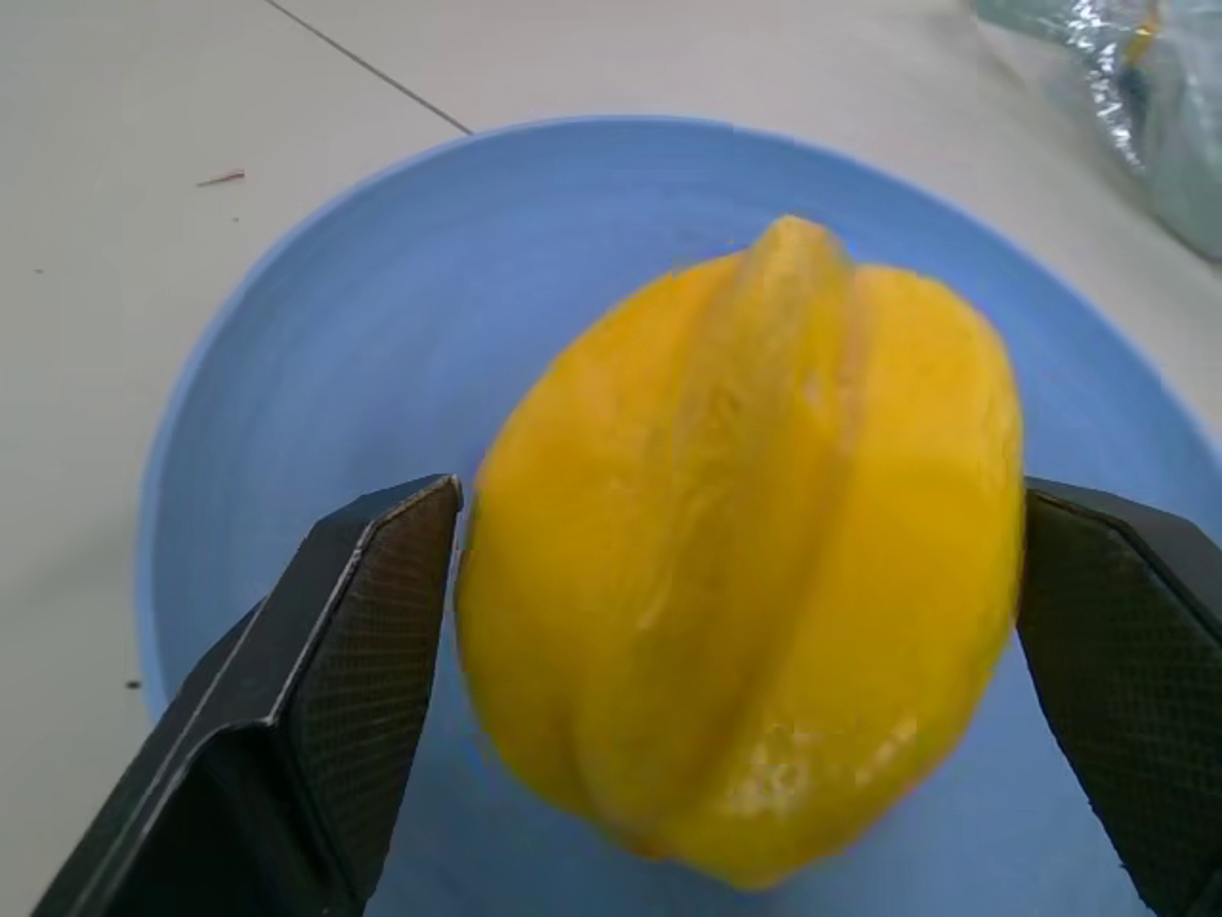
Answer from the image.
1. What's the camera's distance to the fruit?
Approx. 6.8 cm
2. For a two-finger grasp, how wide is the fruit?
Approx. 6.0 cm
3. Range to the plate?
Approx. 15.6 cm
